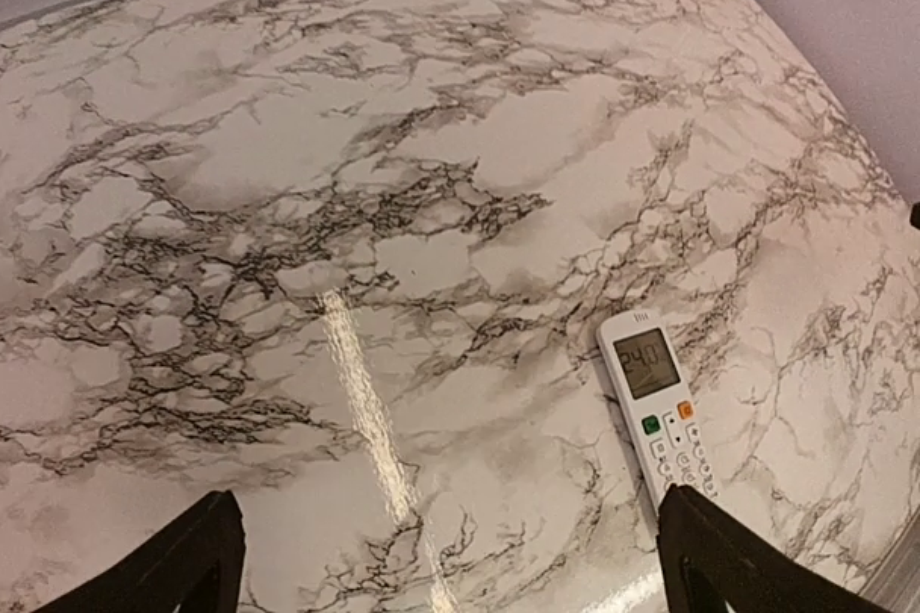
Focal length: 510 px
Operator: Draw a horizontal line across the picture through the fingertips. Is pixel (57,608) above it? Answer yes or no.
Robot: No.
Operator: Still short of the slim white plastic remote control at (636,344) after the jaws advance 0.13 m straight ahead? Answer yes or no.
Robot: yes
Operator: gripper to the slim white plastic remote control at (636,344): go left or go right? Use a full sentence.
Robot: With the gripper as reference, the slim white plastic remote control at (636,344) sits to the right.
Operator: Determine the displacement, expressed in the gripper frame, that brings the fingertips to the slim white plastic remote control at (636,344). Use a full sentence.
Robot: Move the gripper 0.111 m right, 0.075 m down and 0.178 m forward.
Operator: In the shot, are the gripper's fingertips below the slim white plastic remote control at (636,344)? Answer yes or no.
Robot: Yes.
